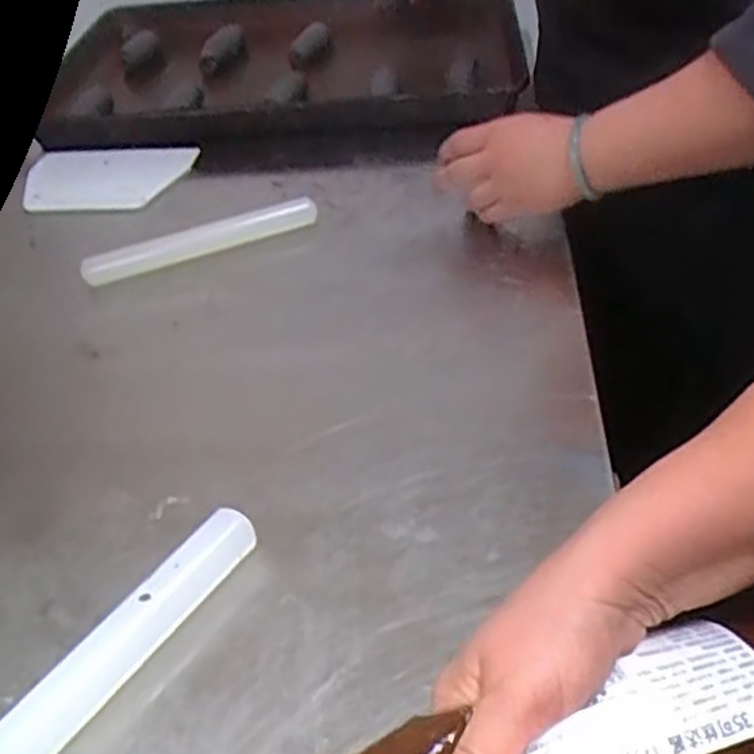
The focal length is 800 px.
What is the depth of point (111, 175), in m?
0.850
